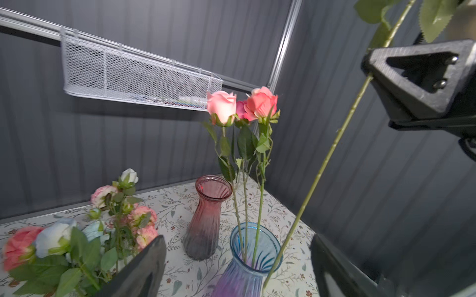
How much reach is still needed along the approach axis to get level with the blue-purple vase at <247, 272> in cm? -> roughly 9.7 cm
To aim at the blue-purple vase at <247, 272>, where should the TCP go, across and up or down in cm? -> 1.7 cm to the right; 20.3 cm down
